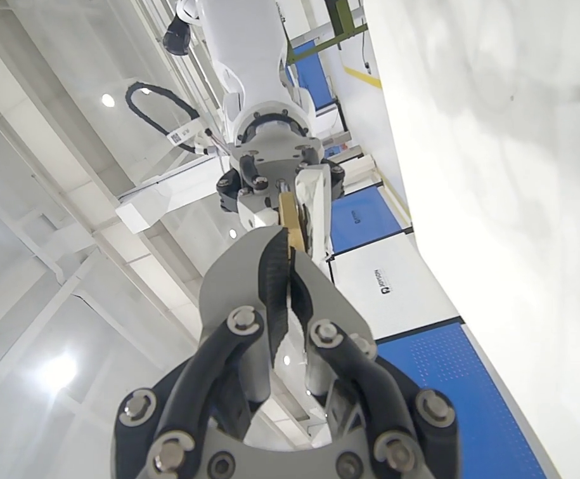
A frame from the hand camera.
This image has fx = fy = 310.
Seen from the camera, the spot at pixel 111,381 lies at a depth of 3.20 meters.
The distance between the lens and the spot at pixel 438,331 is 2.41 meters.
The camera sees the spot at pixel 469,2 at a depth of 0.25 meters.
Measured point to point, the spot at pixel 30,295 and the spot at pixel 82,221 are 1.13 meters apart.
Measured from the camera, the closer of the spot at pixel 82,221 and the spot at pixel 182,243 is the spot at pixel 82,221.
